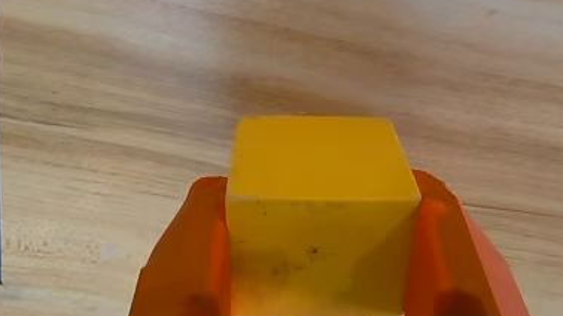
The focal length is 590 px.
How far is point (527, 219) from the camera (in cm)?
18.8
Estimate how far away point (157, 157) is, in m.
0.18
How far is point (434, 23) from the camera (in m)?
0.15
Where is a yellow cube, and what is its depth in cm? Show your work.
Position in the image: (322, 188)
Edges: (228, 226), (413, 226)
Size in the image = 413 - 228 = 185 px
True size ≈ 3.9 cm
Distance from the camera = focal length * true size / size in the image = 590 * 3.9 / 185 = 12.4 cm
